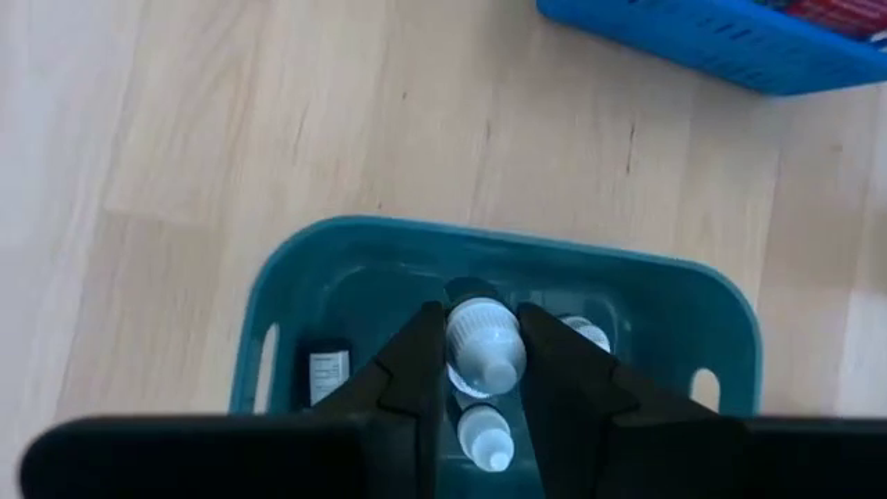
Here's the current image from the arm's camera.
[request] If this image loads line by line from the top down, which of the white cap at (485, 431) or the small white bottle at (488, 354) appears on screen first?
[reply] the small white bottle
[request] If the small white bottle at (488, 354) were picked up and set down right beside the white cap at (485, 431), would it have moved mostly toward the camera or away from the camera?
[reply] away from the camera
